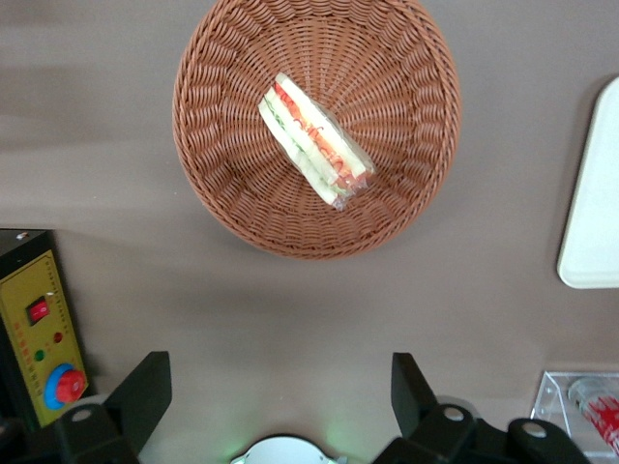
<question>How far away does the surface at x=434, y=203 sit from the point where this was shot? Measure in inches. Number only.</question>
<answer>18.4</answer>
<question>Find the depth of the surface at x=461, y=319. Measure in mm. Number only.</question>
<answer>531</answer>
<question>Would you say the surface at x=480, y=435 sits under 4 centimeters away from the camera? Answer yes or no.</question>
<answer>no</answer>
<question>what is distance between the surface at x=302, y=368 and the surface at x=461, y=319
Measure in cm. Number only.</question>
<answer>24.5</answer>
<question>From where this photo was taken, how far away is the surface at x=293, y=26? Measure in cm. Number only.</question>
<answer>38.3</answer>
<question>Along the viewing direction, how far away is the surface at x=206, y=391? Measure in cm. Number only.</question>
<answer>59.1</answer>
